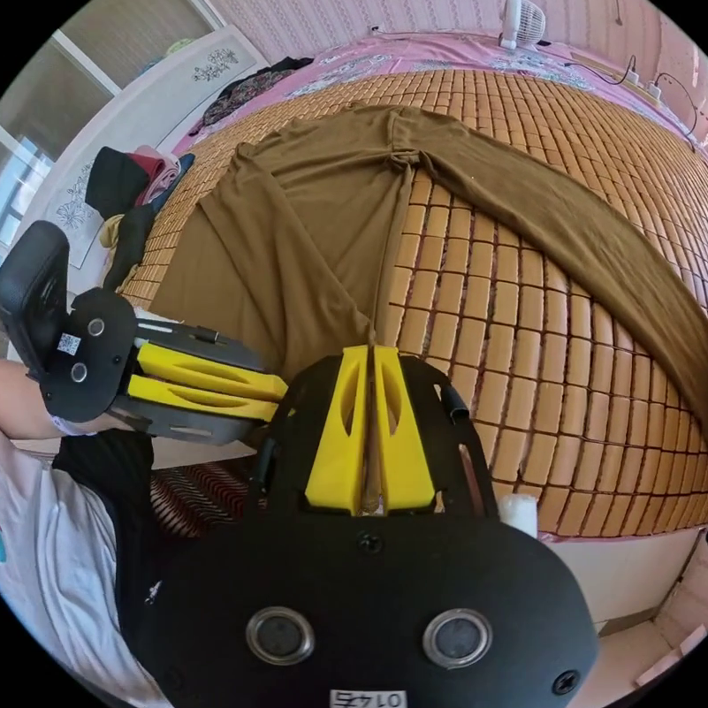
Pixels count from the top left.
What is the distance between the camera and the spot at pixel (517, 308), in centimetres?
19.4 centimetres.
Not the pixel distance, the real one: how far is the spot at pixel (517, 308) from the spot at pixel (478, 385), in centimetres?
8.0 centimetres.
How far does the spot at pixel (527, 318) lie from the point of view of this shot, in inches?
7.4 inches.
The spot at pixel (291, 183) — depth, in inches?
14.0 inches.
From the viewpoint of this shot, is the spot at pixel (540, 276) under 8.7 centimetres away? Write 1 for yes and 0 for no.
0
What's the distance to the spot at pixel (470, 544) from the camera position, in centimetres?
4.1 centimetres.
